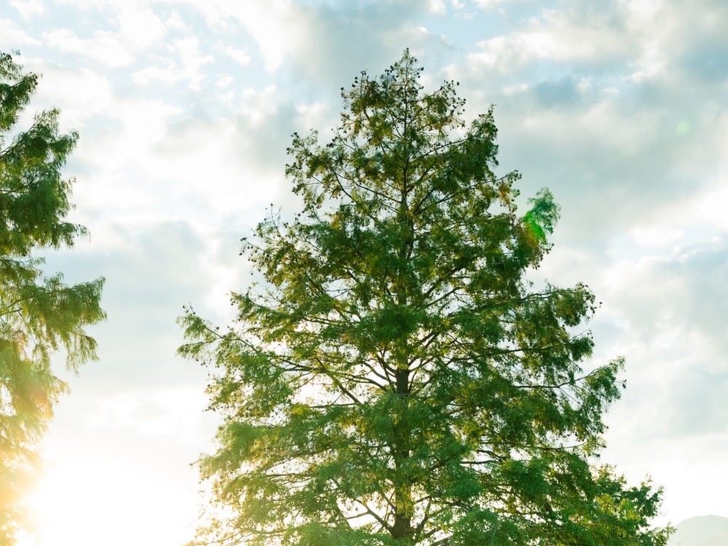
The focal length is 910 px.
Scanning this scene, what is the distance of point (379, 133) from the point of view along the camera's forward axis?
66.7 feet

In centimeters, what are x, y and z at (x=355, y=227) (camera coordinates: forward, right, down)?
(1972, -21, -94)

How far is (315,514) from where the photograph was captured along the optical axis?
17018 millimetres

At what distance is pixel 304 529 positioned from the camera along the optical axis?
53.0 feet

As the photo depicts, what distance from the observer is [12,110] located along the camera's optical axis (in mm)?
20921

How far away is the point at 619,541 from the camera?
59.8ft

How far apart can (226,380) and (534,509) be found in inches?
264

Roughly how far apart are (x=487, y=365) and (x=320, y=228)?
4492 millimetres

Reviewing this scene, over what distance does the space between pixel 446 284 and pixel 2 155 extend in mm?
10272

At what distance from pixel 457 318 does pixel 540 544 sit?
185 inches

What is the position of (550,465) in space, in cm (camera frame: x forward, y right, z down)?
(1829, 371, 389)

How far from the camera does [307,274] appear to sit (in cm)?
1964

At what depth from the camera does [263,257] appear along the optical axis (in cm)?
1962

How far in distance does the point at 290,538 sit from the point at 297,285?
5.50m

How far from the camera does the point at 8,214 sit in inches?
766

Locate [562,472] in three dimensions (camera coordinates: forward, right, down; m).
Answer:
(18.23, 3.93, 4.01)

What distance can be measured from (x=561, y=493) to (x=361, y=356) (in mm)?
4859

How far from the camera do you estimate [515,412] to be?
17.9 meters
